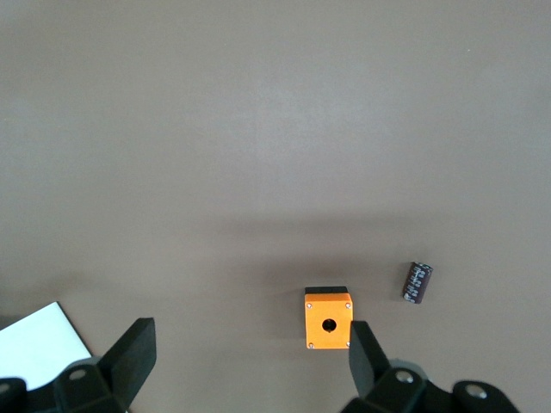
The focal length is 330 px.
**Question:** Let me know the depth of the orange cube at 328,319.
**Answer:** It's 0.528 metres away.

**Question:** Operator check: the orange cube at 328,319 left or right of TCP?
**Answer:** The orange cube at 328,319? right.

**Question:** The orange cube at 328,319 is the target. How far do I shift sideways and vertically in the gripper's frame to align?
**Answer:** Move the gripper 0.095 metres to the right and 0.159 metres down.

